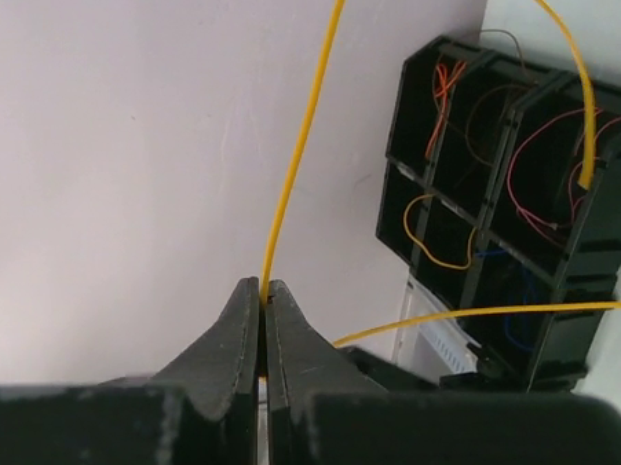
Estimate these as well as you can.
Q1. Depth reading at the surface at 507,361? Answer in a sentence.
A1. From the viewpoint of this photo, the surface at 507,361 is 62.4 centimetres away.

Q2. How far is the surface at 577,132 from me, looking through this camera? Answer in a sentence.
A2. The z-distance from the camera to the surface at 577,132 is 57.1 centimetres.

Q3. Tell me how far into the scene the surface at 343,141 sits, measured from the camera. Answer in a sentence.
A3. The range from the camera to the surface at 343,141 is 78.0 centimetres.

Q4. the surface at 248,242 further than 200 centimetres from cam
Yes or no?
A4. No

